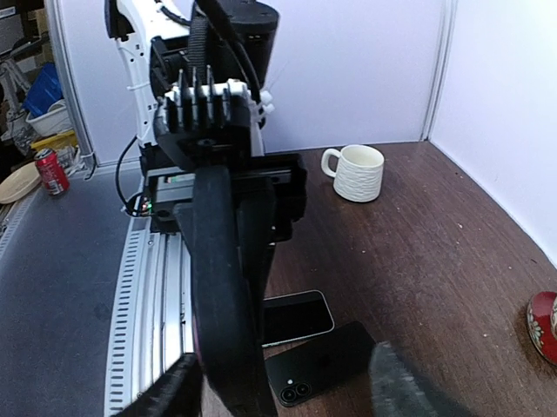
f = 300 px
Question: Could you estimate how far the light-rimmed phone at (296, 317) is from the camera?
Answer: ~38.8 cm

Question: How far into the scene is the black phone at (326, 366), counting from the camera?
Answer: ~33.0 cm

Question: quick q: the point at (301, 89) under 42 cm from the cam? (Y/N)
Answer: N

